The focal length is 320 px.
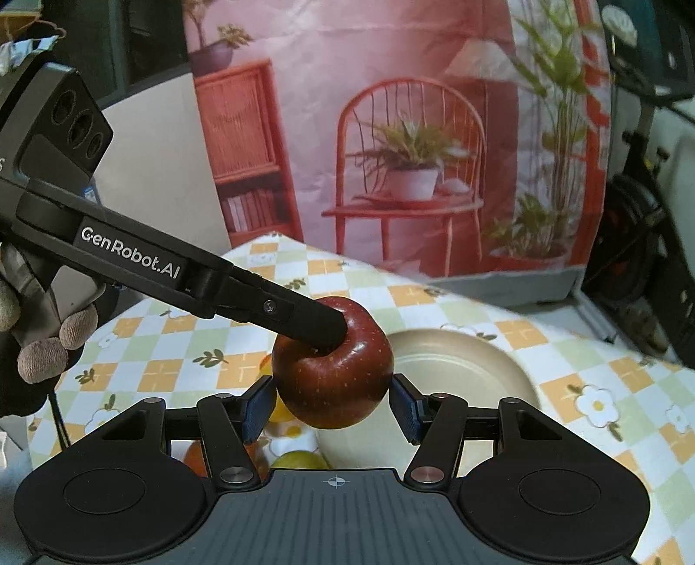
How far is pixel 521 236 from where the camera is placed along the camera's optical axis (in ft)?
2.920

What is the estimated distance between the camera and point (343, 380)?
122mm

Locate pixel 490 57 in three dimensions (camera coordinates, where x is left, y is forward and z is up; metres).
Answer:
(-0.413, 0.590, 0.646)

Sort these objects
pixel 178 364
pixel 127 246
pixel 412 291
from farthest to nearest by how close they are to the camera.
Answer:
pixel 412 291 → pixel 178 364 → pixel 127 246

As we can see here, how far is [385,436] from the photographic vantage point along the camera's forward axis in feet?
0.841

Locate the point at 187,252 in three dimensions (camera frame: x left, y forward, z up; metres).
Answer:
(0.042, 0.087, 0.015)

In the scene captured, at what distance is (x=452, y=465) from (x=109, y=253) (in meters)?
0.104

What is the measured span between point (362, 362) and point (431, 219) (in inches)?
32.63

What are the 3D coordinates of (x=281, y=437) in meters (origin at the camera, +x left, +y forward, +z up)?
(0.046, 0.272, -0.120)

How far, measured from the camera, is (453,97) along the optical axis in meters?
0.667

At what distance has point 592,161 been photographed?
0.717m

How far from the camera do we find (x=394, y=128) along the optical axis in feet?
2.375

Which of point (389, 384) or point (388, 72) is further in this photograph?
point (388, 72)

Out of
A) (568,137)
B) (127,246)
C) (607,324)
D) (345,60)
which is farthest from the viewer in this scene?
(607,324)

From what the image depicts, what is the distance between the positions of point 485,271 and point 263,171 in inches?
29.07

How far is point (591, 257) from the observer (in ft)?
3.085

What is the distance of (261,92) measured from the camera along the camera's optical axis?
0.661 metres

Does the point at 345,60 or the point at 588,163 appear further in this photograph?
the point at 588,163

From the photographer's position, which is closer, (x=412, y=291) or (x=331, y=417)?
(x=331, y=417)

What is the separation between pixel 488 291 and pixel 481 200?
33.8 cm

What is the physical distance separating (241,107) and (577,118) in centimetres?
97.5

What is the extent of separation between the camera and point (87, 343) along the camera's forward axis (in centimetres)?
42.0

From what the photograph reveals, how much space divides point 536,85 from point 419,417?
3.253 ft
